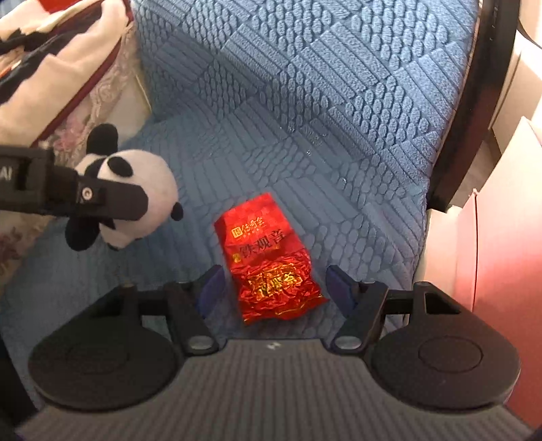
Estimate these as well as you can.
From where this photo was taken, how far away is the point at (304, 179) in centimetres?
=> 23.7 centimeters
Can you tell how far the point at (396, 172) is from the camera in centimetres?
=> 20.1 centimeters
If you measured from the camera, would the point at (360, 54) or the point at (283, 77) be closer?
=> The point at (360, 54)
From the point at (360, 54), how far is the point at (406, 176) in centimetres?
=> 10.9 centimeters
